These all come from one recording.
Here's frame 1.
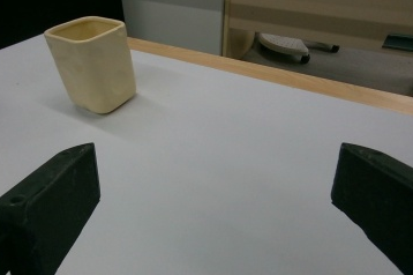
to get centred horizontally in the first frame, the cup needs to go right.
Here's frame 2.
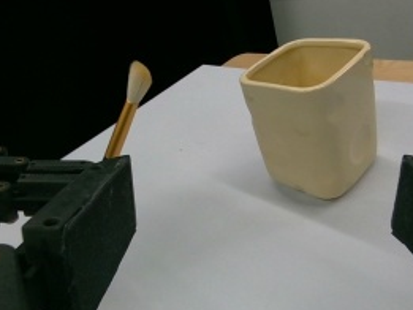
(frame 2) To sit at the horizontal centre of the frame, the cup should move left.
